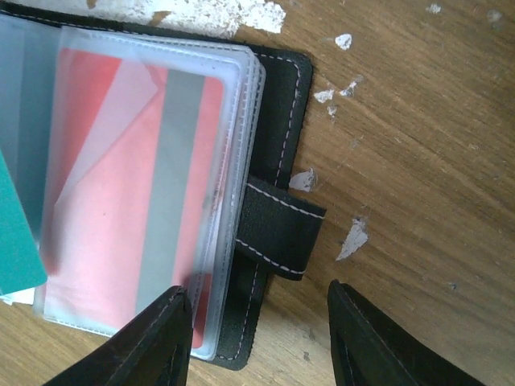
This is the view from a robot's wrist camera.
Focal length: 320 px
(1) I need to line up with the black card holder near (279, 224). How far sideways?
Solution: Right 5 mm.
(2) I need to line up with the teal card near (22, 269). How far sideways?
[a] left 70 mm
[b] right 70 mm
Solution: a
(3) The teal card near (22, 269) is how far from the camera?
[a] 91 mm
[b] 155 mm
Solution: a
